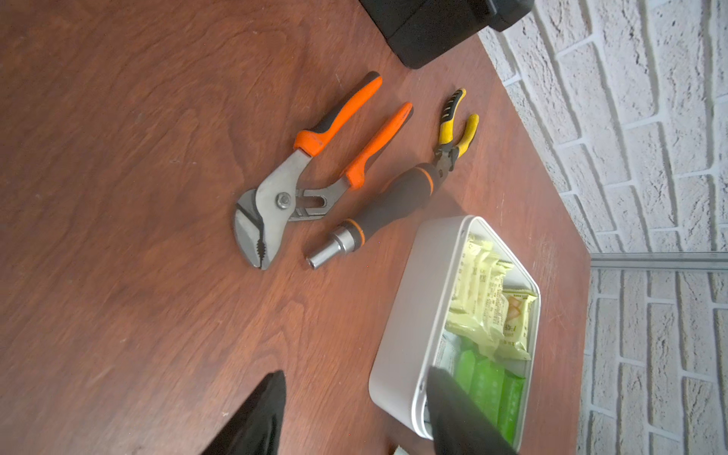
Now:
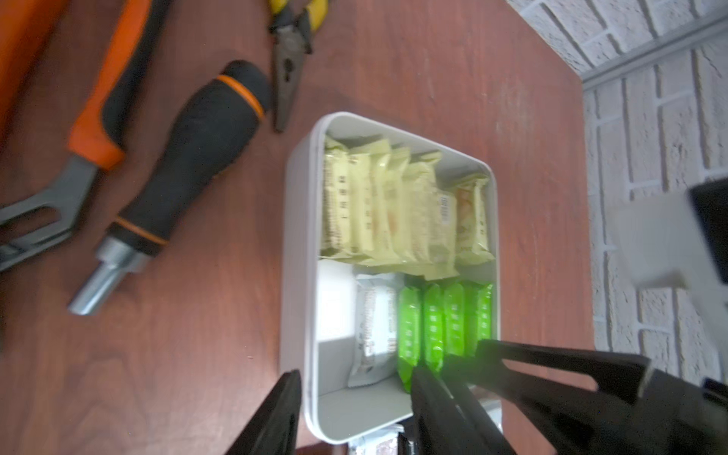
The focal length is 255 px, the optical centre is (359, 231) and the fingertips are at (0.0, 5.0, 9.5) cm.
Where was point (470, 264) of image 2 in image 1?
[508, 357]
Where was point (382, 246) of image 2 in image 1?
[470, 310]
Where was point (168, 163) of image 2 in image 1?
[387, 201]
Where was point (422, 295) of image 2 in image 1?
[477, 363]
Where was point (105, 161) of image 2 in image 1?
[356, 186]
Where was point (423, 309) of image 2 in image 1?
[475, 374]
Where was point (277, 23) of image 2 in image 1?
[442, 149]
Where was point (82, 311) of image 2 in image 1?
[315, 265]
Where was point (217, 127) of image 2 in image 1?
[414, 193]
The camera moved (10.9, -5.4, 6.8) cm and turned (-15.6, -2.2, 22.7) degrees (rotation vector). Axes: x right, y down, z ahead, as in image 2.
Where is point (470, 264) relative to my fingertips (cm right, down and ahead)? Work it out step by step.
Match in image 1: (508, 357)
Lens distortion: small
Corrected for the turn = (508, 357) rotated by (15.6, 2.2, -22.7) degrees = (535, 218)
Parallax in x = 535 - 470 = 65 px
Pixels from centre = 535 - 359 = 176 px
Depth = (focal length * move right - pixels from centre * move ahead) / parallax = (255 * 10.9 - 176 * 6.8) / 65 = (2779.5 - 1196.8) / 65 = 1582.7 / 65 = 24.3 cm
Right of the camera ~ 10.6 cm
Down from the camera ~ 2.9 cm
Offset = (right, down, depth) - fingertips = (10.6, 2.9, 24.3) - (0.0, 5.0, 9.5) = (10.6, -2.1, 14.8) cm
Is that point where the fingertips would close? no
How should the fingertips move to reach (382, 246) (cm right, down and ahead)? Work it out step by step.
Match in image 1: (470, 310)
Lens distortion: small
Corrected for the turn = (470, 310) rotated by (15.6, 2.2, -22.7) degrees = (487, 191)
Parallax in x = 487 - 382 = 105 px
Pixels from centre = 487 - 359 = 128 px
Depth = (focal length * move right - pixels from centre * move ahead) / parallax = (255 * 10.9 - 128 * 6.8) / 105 = (2779.5 - 870.4) / 105 = 1909.1 / 105 = 18.2 cm
Right of the camera = (x - centre x) * depth / focal length = (382 - 359) * 18.2 / 255 = 1.6 cm
Down from the camera = (y - centre y) * depth / focal length = (246 - 231) * 18.2 / 255 = 1.1 cm
Offset = (right, down, depth) - fingertips = (1.6, 1.1, 18.2) - (0.0, 5.0, 9.5) = (1.6, -3.9, 8.7) cm
Is that point where the fingertips would close? no
